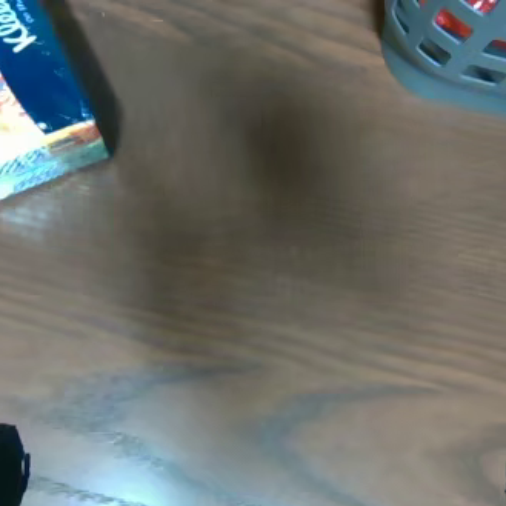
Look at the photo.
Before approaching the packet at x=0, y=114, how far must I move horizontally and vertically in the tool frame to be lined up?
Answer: 0.117 m to the left, 0.040 m up
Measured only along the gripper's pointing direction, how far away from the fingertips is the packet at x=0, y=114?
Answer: 0.159 m
